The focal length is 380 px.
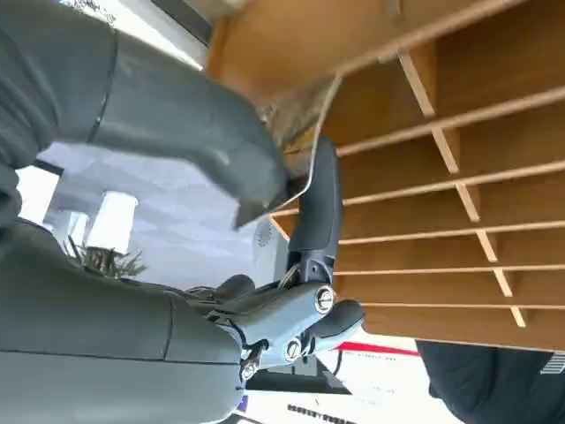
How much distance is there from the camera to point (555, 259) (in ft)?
0.482

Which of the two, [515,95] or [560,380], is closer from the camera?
[515,95]

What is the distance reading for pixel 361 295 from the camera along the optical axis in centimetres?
22.5

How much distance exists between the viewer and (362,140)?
14.1 cm

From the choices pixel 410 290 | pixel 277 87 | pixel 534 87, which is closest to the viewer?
pixel 534 87

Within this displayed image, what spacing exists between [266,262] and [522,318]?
1.285m

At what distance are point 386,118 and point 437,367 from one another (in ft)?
2.286

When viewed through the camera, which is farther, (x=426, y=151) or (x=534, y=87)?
(x=426, y=151)

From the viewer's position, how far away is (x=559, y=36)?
105mm

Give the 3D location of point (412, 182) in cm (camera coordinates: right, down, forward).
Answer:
(5.0, -1.1, 14.7)

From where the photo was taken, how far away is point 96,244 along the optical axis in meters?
2.821

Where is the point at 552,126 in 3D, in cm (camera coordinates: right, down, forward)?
(8.5, -2.7, 12.0)

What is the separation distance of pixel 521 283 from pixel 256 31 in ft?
0.550

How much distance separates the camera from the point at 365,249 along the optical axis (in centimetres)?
20.9

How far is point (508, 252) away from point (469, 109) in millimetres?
75

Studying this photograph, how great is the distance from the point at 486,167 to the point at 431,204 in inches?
1.54

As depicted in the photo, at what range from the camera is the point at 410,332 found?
221mm

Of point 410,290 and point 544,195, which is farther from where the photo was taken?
point 410,290

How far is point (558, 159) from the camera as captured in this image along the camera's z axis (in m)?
0.115

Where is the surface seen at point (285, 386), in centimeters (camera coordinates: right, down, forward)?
(1.0, 54.6, 118.8)

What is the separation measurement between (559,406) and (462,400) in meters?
0.164

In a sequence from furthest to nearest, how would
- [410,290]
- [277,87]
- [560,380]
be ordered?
[560,380], [410,290], [277,87]

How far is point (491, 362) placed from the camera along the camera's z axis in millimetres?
684
